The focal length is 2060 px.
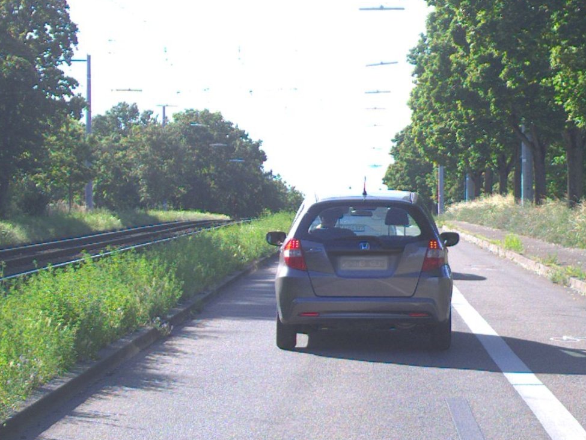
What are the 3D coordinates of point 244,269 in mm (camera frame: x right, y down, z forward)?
(-755, 756, 31937)

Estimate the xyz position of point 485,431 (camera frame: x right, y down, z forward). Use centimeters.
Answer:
(121, 132, 1287)

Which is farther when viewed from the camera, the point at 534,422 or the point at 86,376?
the point at 86,376

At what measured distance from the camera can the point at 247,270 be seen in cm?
3337

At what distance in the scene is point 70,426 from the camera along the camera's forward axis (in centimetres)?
1316

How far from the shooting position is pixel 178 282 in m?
23.6

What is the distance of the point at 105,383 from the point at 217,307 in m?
9.60

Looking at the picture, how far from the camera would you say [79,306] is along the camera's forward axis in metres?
16.7

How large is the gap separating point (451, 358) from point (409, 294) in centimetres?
71

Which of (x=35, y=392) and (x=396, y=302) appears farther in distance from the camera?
(x=396, y=302)

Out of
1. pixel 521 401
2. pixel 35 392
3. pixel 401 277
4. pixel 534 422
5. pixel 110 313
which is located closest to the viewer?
pixel 35 392

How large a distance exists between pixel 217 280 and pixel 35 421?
50.0 feet

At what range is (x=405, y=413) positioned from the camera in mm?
13878

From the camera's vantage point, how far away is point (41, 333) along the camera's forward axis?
48.1 ft

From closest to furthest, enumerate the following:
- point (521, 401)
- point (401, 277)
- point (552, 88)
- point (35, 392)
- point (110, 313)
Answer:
1. point (35, 392)
2. point (521, 401)
3. point (110, 313)
4. point (401, 277)
5. point (552, 88)

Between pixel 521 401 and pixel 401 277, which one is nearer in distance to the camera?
pixel 521 401

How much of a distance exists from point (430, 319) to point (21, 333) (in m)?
4.93

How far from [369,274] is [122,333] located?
247 centimetres

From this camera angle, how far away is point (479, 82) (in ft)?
249

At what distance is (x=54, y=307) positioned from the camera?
1684 centimetres

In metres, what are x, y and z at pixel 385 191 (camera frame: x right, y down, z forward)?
(0.85, -0.26, 18.90)

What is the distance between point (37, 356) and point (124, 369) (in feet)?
7.67

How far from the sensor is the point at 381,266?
1831 cm
